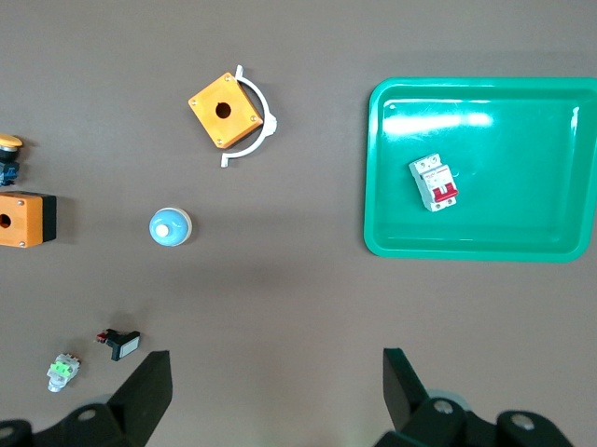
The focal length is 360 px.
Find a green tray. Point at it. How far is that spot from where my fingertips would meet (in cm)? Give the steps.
Where the fingertips would meet: pixel (276, 356), depth ~ 16.4 cm
Green tray: pixel (448, 246), depth ~ 55.6 cm
Forward = object depth - fingertip depth = 55.6 - 16.4 = 39.2 cm
Right of the fingertips ~ 23.9 cm
Down from the fingertips ~ -2.7 cm
Distance = sqrt(forward**2 + right**2 + down**2) = sqrt(39.2**2 + 23.9**2 + (-2.7)**2) = 46.0 cm
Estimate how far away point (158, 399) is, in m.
0.14
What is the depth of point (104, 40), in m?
0.55
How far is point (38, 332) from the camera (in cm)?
64.9
